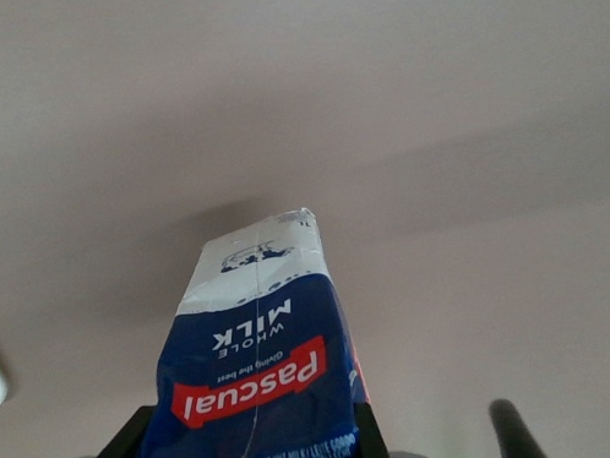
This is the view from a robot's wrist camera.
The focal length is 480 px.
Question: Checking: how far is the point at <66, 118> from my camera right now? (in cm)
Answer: 40.3

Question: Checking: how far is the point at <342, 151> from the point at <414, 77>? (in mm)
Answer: 84

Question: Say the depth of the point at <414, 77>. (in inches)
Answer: 15.8

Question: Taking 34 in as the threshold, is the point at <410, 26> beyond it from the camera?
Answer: nope

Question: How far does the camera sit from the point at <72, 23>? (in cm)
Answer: 37.6

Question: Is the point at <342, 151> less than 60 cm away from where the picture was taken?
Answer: yep

